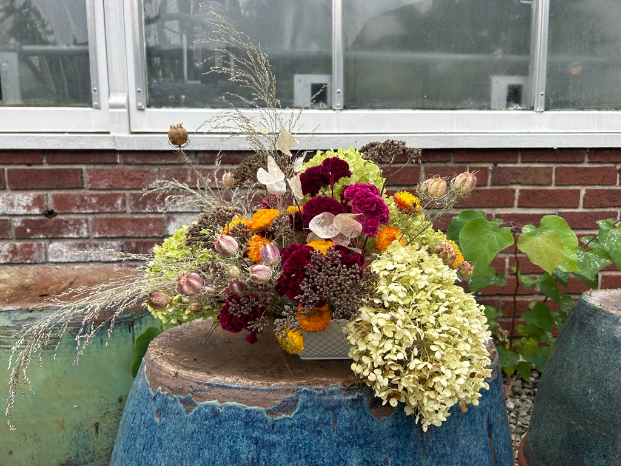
(1) How far is the green leaf at (483, 243) from me, looking through this camera? (Unit: centimeters)
Solution: 144 cm
(2) How far is the dark red celosia flower at (293, 269) from me, looking through this camera? (Unit: centimeters)
Solution: 106 cm
(3) Jaw opening for the green leaf at (483, 243)? (Unit: centimeters)
Solution: 10 cm
(4) Any idea how far the green leaf at (483, 243) is from the dark red celosia flower at (293, 269)? (Unit: centimeters)
Solution: 50 cm
